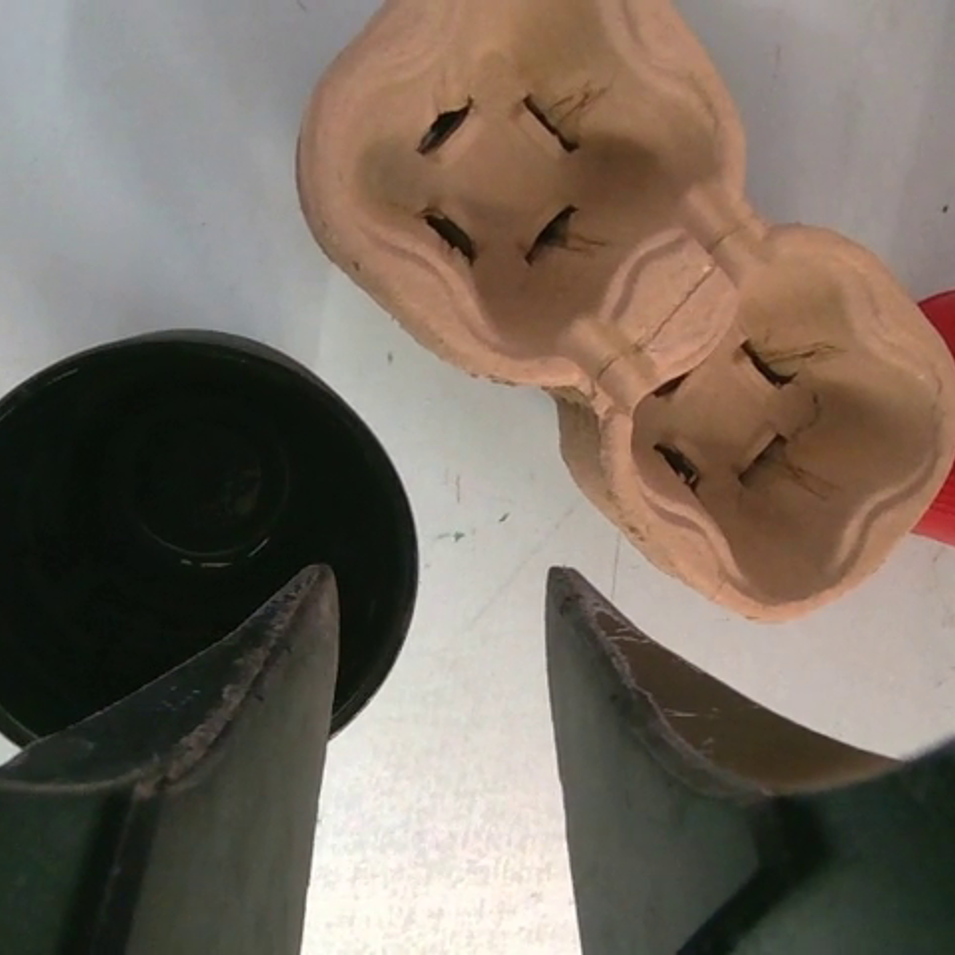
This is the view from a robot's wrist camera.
Question: What forward distance along the approach axis separates the fingertips from the brown pulp cup carrier?
Answer: 15.1 cm

Question: Compared with the jaws, is the black cup on the left or the right?
Answer: left

Question: Does the extended centerline of the gripper come within 2 cm of the brown pulp cup carrier? Reply YES or NO.
Answer: NO

Question: How far ahead of your fingertips is the black cup, counting only the way the gripper faces?
Answer: 6.4 cm

